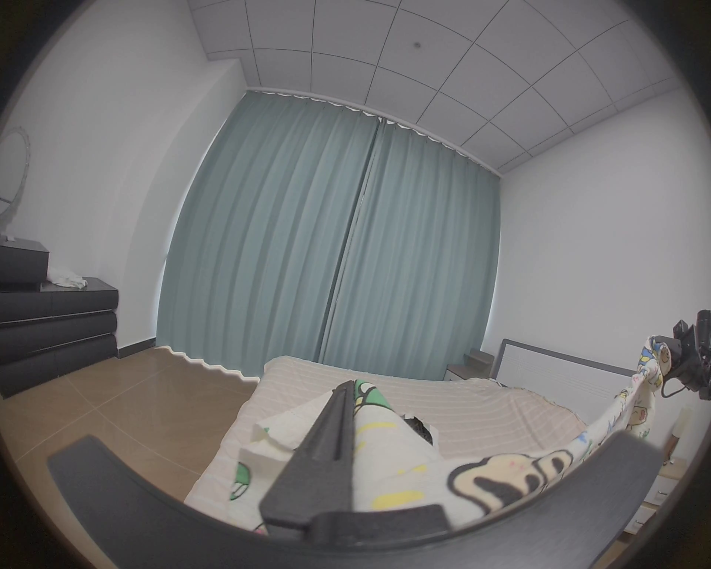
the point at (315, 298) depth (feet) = 5.1
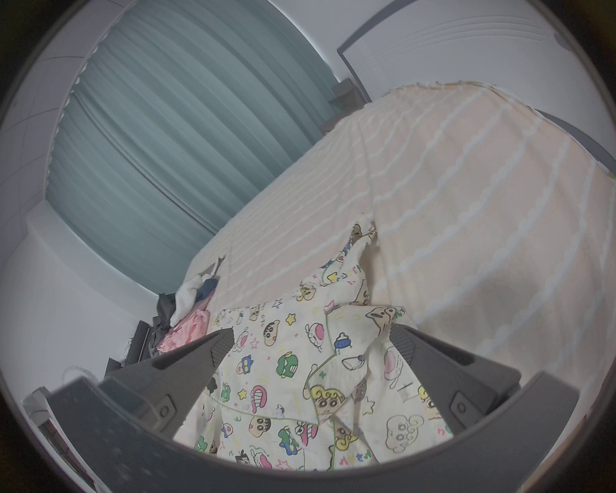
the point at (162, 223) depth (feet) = 4.5
